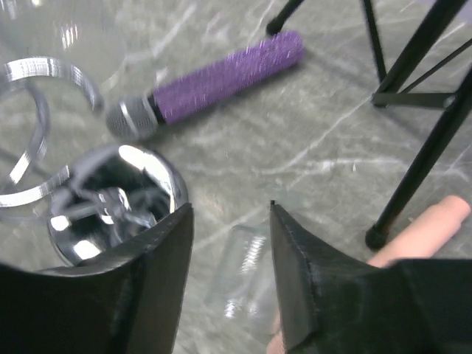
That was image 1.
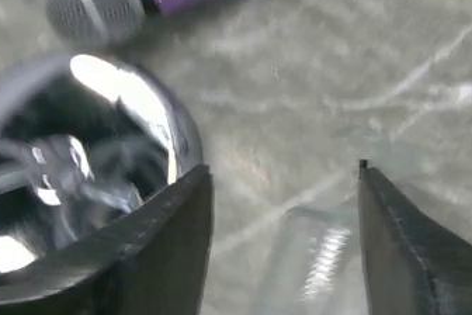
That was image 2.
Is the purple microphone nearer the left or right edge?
left
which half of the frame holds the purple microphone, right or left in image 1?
left
